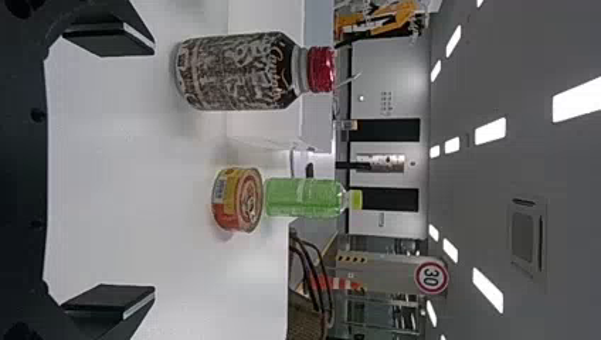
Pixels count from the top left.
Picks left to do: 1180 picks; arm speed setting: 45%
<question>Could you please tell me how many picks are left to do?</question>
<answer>1180 picks</answer>
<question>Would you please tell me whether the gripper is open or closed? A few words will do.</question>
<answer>The gripper is open.</answer>
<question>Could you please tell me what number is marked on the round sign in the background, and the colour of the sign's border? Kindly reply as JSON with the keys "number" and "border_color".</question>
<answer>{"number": 30, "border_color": "red"}</answer>
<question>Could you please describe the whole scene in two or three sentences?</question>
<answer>The view is turned on its side and shows a white surface with a dark patterned bottle, a small can and a bottle of green liquid. Black gripper fingers appear at the edge of the picture. Behind them is an indoor space with a grey ceiling, bright lights and a round speed-limit style sign.</answer>
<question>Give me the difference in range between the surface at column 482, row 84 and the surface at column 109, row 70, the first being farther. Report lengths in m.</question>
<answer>3.72 metres</answer>
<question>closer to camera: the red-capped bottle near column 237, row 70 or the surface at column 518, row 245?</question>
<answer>The red-capped bottle near column 237, row 70</answer>
